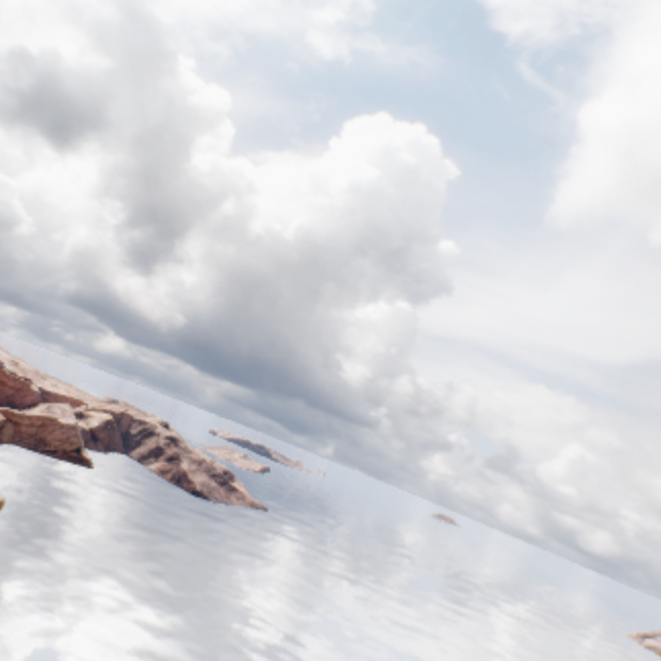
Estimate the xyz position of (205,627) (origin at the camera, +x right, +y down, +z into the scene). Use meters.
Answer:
(-14.11, 32.63, 70.51)

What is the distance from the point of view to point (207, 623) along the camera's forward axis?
7195 centimetres

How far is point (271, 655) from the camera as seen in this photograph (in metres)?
70.8

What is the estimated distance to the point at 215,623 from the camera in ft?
240

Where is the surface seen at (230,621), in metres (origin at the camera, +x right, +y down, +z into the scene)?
(-12.21, 34.10, 75.66)

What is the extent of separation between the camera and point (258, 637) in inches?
2935

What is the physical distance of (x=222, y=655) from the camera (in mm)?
64985

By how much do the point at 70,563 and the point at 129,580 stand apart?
736 centimetres

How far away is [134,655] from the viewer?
56487 mm

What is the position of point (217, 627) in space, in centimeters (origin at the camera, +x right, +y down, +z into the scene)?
(-1302, 3326, 7206)

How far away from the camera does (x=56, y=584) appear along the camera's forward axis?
210 ft

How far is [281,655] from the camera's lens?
2839 inches

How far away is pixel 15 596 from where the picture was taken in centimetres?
5729
